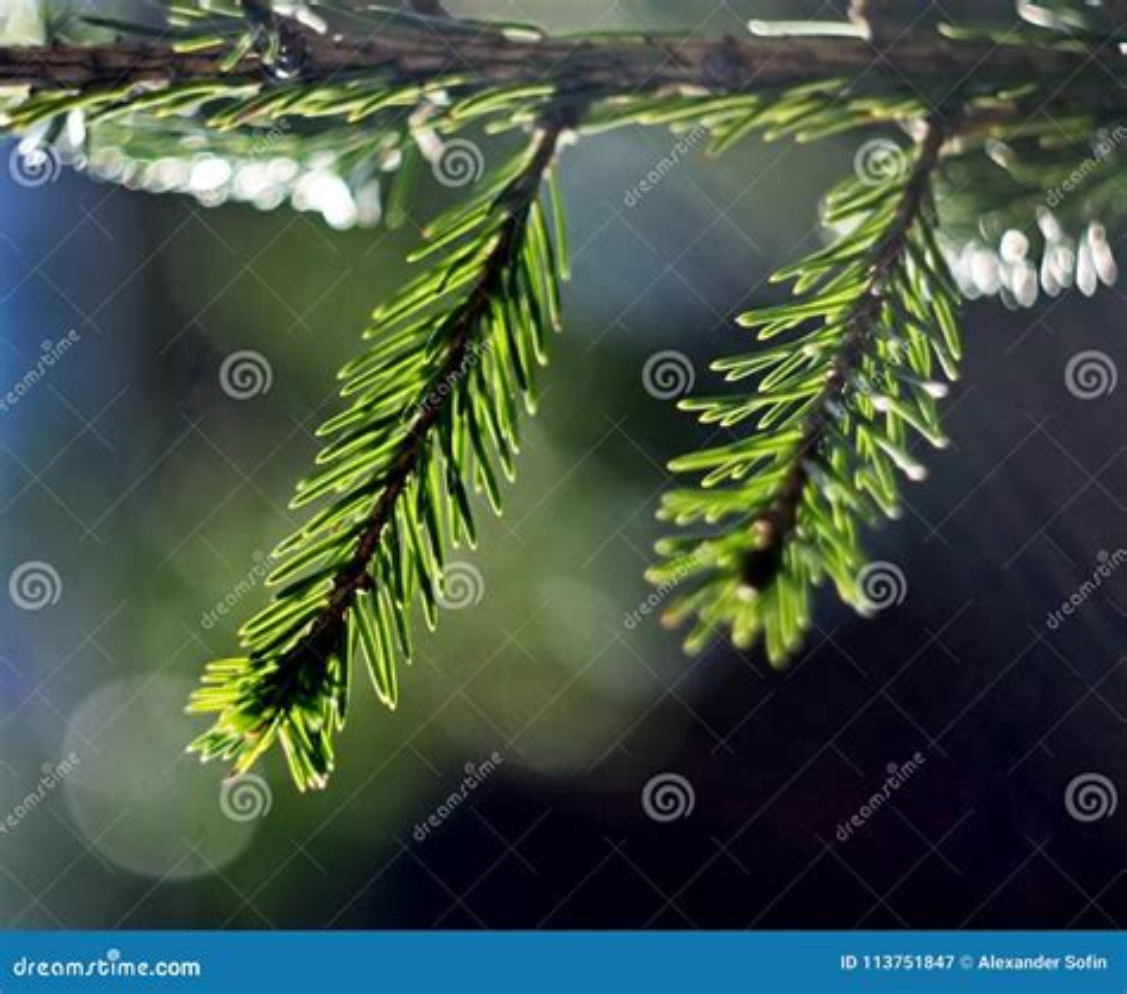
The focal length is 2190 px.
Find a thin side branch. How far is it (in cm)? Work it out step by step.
Pixel: (840, 372)
Opposite edges: (750, 586), (940, 124)
Apparent span = √((940 − 750)² + (586 − 124)²) = 500 px
Real span ≈ 6.7 cm
Distance from the camera = focal length × real span ÷ apparent span = 2190 × 6.7 ÷ 500 = 29.3 cm
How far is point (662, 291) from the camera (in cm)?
41.1
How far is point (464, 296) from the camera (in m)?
0.303
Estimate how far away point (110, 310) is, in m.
0.420
